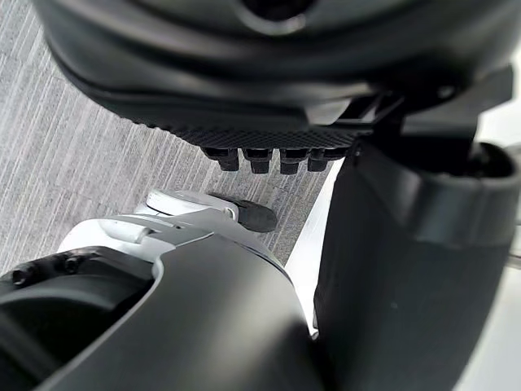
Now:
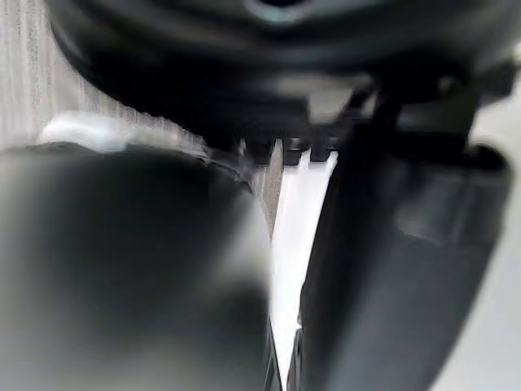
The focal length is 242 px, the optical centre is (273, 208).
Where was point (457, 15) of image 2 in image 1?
on the gripper
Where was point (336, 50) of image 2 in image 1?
on the gripper
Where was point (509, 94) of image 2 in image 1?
on the gripper
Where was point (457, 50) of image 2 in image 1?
on the gripper
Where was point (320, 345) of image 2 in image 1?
on the gripper
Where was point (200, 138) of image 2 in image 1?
on the gripper
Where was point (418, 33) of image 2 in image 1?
on the gripper
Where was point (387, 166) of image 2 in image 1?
on the gripper
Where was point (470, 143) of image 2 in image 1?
on the gripper
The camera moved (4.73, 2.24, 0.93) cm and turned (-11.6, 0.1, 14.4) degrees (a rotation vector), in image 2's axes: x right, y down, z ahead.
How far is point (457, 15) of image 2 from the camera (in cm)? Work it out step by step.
Same point in image 1: it moves with the camera, so can't triangulate
Depth ≈ 3.8 cm
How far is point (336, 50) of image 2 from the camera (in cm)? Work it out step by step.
Same point in image 1: it moves with the camera, so can't triangulate
Depth ≈ 4.6 cm
